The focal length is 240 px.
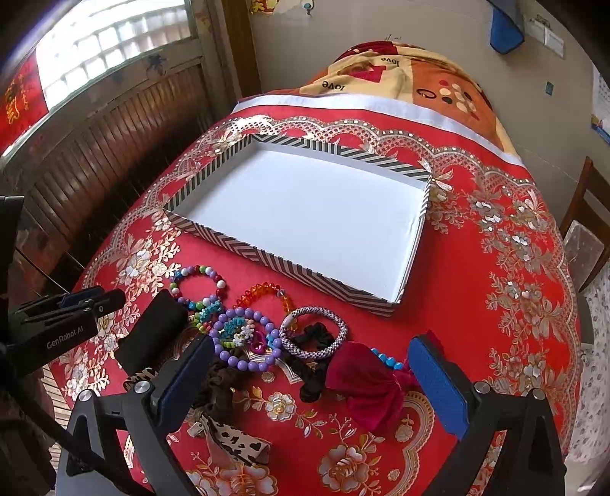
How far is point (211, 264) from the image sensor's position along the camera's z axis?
0.271 metres

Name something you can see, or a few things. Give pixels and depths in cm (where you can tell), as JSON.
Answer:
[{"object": "cow-print ribbon", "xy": [235, 438], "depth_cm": 14.6}, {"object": "brown scrunchie", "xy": [218, 388], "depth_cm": 17.1}, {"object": "multicoloured bead bracelet", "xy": [198, 282]}, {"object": "red floral tablecloth", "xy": [495, 267], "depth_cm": 23.8}, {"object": "orange bead bracelet", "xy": [262, 292]}, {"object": "black scrunchie", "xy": [311, 371], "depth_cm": 19.3}]

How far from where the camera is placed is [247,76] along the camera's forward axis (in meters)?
0.615

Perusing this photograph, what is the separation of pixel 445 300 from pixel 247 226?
257 mm

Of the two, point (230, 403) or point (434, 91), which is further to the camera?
point (434, 91)

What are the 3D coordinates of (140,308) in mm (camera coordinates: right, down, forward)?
(-215, 49, 245)

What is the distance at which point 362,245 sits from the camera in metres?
0.266

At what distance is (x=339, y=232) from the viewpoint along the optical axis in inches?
10.98

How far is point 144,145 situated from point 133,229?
301mm

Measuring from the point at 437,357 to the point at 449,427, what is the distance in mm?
33

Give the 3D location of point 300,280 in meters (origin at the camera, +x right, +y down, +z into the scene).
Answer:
(-0.006, 0.010, 0.238)

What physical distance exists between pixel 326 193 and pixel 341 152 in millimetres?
85

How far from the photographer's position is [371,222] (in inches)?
11.24

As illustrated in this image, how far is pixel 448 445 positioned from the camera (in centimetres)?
14.3

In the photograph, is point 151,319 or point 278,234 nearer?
point 151,319

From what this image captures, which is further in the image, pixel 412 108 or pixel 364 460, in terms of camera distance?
pixel 412 108

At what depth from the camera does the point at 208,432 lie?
0.501 ft

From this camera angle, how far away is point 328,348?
192mm
